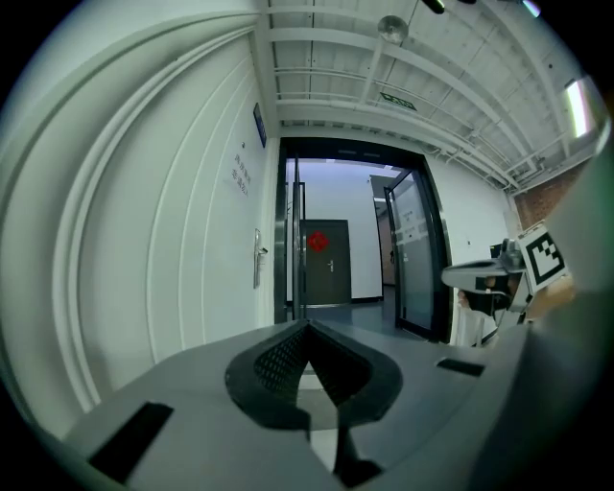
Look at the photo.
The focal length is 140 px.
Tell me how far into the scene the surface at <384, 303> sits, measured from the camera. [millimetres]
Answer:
3253 mm.
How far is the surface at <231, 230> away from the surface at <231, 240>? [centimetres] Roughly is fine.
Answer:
4 cm.
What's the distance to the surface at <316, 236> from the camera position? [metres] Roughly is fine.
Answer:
3.92 m.
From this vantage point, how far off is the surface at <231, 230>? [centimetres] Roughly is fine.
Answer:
50 cm.
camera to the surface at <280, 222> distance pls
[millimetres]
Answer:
1220 mm.
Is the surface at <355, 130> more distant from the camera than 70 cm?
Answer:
Yes.
